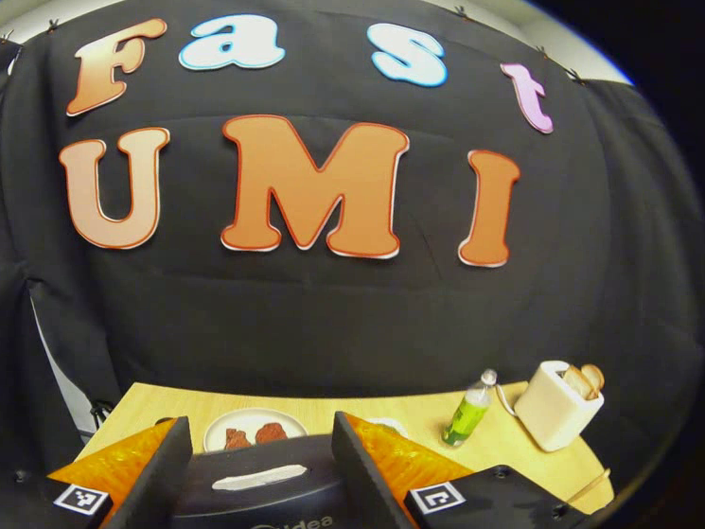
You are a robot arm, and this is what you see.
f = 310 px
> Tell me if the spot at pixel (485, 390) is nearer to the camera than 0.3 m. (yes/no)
No.
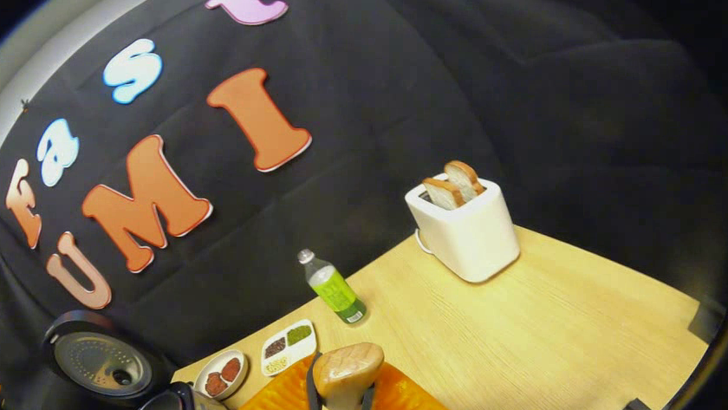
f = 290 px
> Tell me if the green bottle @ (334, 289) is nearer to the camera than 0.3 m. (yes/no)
No.
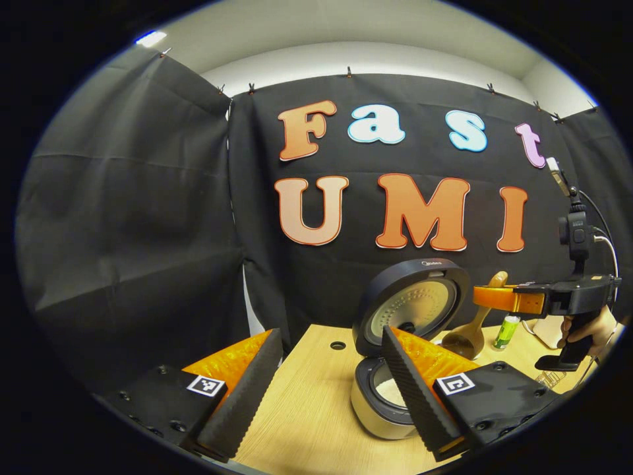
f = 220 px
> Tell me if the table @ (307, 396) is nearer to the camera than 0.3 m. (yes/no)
No.
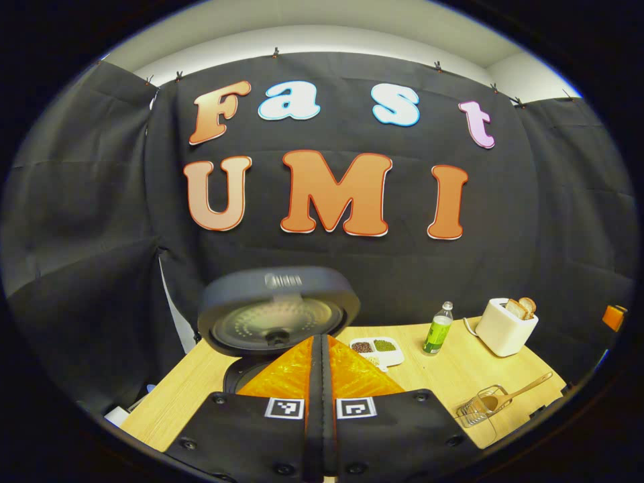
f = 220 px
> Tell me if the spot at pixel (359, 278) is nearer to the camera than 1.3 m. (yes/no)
Yes.
